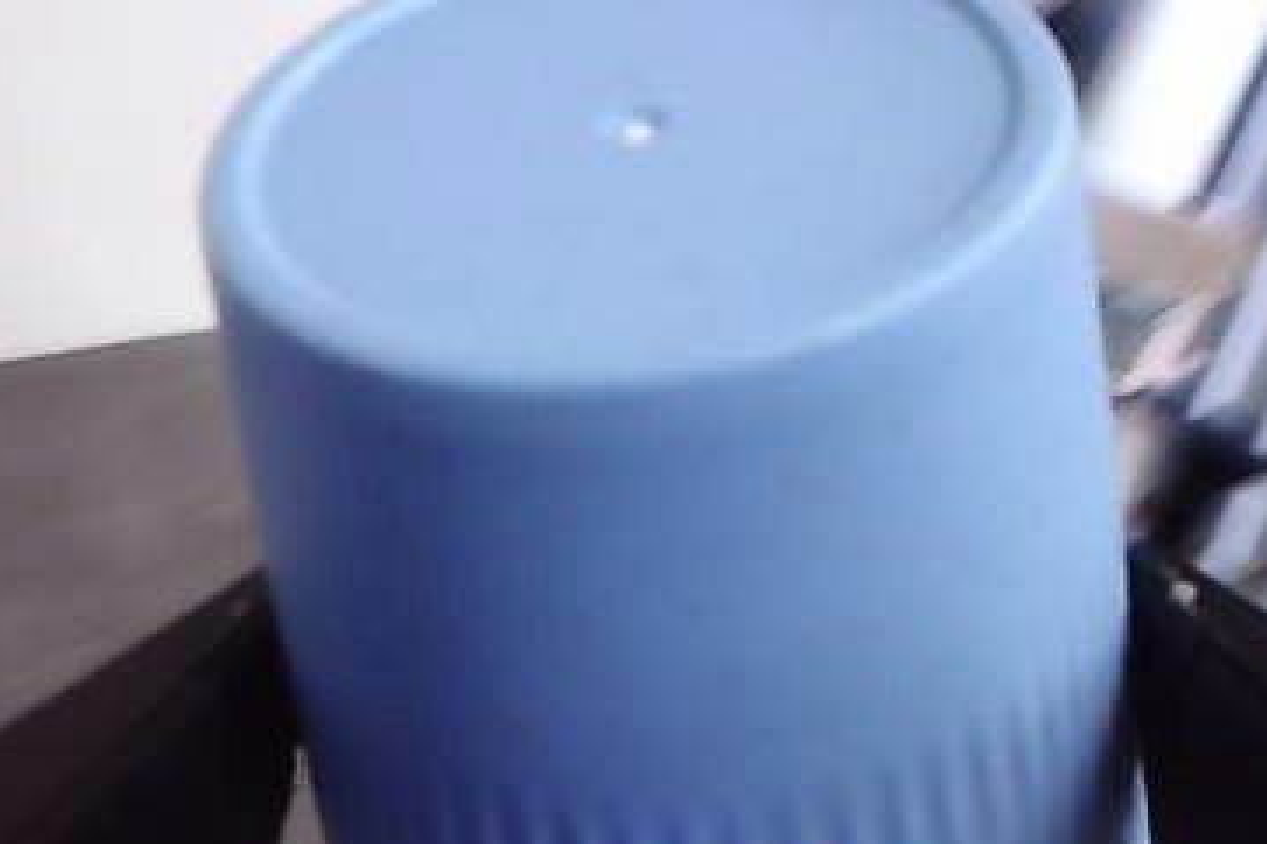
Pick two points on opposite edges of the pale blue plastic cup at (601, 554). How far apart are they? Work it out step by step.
Real size ~ 5.6 cm
Opposite edges: (270, 593), (1118, 494)
Apparent size = sqrt((1118 - 270)**2 + (593 - 494)**2) = 854 px
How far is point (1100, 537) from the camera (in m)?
0.104
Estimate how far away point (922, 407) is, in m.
0.087
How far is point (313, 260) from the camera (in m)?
0.091
